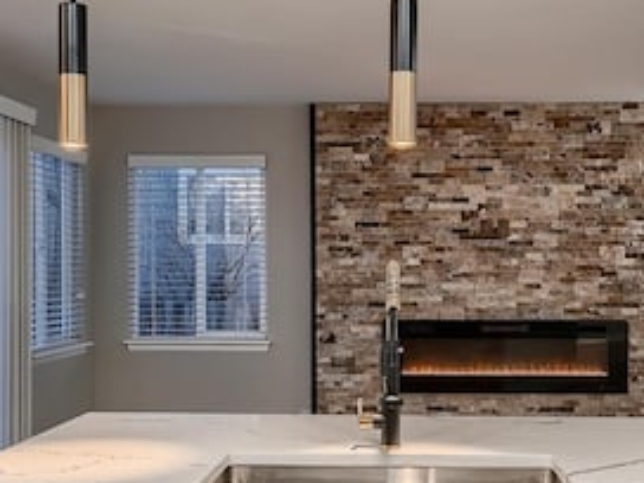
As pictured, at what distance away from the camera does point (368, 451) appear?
245 cm

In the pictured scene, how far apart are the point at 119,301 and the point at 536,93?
2987 mm

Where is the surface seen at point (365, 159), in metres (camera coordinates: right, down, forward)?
(0.29, -0.52, 6.34)

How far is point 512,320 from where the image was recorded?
246 inches

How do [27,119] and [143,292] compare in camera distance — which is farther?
[143,292]

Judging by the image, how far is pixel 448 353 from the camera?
6.29 metres

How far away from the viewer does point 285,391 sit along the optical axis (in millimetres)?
6408

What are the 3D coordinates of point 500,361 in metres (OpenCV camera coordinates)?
(1.15, 0.77, 6.27)

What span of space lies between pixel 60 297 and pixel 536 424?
400cm

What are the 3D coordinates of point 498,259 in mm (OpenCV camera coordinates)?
(1132, 114, 6271)

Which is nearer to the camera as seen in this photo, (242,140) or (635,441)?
(635,441)

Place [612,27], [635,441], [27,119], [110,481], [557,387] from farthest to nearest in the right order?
1. [557,387]
2. [27,119]
3. [612,27]
4. [635,441]
5. [110,481]

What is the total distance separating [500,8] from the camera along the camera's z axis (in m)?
3.93

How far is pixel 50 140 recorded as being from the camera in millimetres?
5889

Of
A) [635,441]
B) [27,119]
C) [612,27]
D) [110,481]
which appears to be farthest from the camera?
[27,119]

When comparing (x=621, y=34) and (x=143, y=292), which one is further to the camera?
(x=143, y=292)

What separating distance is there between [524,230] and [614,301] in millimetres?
738

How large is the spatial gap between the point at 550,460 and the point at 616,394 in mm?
4162

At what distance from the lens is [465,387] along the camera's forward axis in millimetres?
6242

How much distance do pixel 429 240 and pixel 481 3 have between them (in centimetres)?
260

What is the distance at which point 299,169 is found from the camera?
6.46m

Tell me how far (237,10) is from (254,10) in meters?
0.07

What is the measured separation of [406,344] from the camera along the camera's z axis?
6309 mm
